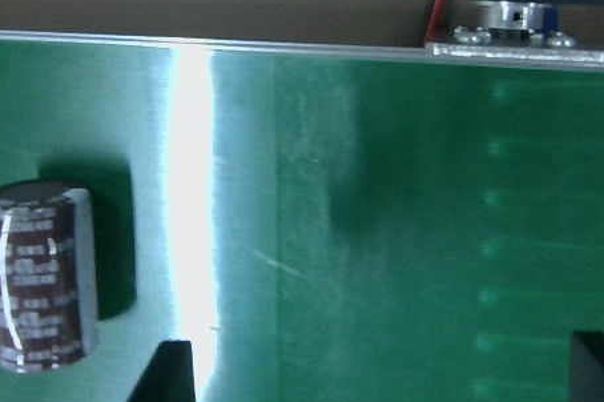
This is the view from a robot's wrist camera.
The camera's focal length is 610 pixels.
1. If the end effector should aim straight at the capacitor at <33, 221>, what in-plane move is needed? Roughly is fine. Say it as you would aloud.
one hundred millimetres to the left, then twenty-seven millimetres up
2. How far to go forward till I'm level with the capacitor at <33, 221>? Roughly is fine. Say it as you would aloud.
twenty-five millimetres
